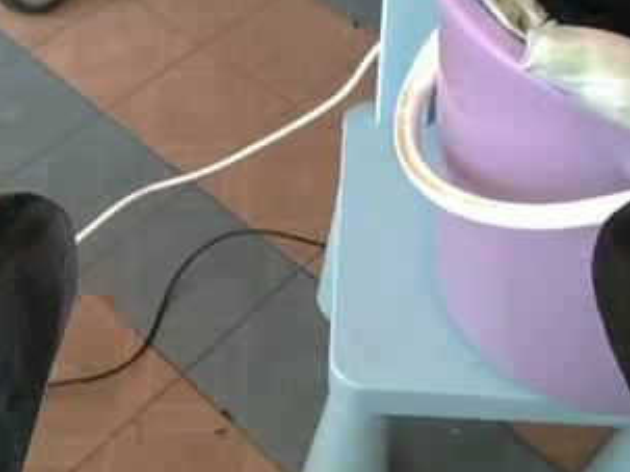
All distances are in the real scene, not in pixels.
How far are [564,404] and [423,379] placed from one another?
3.82 inches

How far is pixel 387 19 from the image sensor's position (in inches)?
26.66

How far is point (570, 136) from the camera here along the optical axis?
36.2cm

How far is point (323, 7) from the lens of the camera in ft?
4.28

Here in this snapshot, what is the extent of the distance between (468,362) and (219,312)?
0.45m

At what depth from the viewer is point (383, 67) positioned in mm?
711

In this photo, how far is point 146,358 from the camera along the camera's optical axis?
0.97 metres

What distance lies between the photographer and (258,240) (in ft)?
3.47

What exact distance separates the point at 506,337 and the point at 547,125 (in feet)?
0.75

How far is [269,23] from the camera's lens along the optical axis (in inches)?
50.45

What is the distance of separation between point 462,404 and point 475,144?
0.25m

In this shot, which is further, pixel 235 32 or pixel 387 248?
pixel 235 32

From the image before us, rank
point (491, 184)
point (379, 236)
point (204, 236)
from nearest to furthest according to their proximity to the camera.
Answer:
point (491, 184) → point (379, 236) → point (204, 236)

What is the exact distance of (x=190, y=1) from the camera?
1313mm

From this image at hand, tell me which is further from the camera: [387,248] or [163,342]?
[163,342]

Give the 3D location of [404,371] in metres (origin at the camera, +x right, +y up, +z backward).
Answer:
(0.063, -0.096, -0.613)

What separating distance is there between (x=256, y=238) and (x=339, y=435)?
1.233 feet

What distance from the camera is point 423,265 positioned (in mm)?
666

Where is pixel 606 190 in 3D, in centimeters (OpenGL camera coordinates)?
(12.8, 2.0, -37.9)

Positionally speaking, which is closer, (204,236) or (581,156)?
(581,156)

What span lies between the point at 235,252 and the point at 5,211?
963 mm

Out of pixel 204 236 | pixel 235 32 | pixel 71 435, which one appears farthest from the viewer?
pixel 235 32

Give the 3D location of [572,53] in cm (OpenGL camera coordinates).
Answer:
(9.6, 6.8, -31.6)
